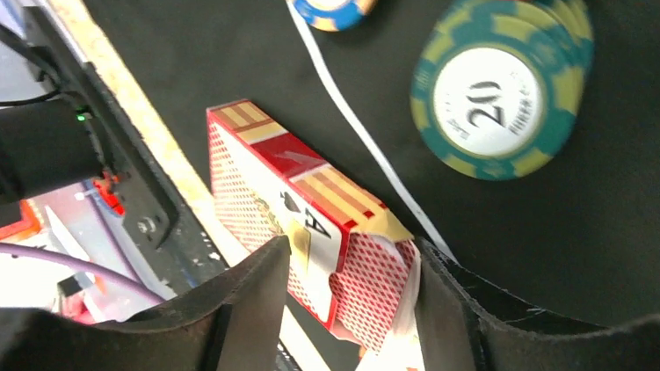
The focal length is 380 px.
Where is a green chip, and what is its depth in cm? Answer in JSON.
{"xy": [494, 98], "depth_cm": 9.0}
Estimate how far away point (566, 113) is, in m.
0.083
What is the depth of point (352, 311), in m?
0.145
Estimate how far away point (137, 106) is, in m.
0.258
